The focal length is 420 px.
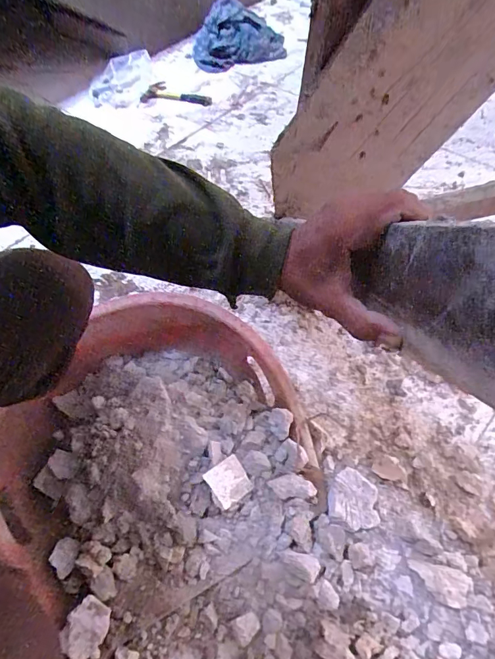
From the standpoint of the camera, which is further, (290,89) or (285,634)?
(290,89)

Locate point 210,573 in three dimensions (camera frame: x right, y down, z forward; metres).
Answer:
(-0.048, 0.319, 0.543)

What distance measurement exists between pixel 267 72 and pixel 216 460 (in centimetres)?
125.4

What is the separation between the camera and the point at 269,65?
4.340 ft

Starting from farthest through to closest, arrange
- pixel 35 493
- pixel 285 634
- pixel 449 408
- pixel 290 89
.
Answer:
pixel 290 89, pixel 449 408, pixel 35 493, pixel 285 634

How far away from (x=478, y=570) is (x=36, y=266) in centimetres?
65.6

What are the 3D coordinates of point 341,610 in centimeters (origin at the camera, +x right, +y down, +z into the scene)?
(11.6, 34.6, 51.2)

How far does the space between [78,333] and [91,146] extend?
9.40 inches

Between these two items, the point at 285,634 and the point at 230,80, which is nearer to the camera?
the point at 285,634

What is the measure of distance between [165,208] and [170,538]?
0.44m

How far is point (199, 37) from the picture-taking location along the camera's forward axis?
4.559 feet

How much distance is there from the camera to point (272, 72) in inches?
51.79

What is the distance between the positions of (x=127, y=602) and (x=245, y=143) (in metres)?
1.02

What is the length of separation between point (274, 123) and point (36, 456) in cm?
100.7

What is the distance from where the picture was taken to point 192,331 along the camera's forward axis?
65.8 centimetres

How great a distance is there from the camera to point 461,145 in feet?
3.53

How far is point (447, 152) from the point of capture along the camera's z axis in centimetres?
102.7

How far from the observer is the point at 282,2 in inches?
67.64

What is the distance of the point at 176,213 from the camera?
33.6 centimetres

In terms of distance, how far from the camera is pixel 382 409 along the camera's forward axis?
26.51 inches

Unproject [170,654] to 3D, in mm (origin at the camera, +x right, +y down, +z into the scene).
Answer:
(-95, 399, 510)

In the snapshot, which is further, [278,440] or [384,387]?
[384,387]

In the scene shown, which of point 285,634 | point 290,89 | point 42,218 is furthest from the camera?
point 290,89
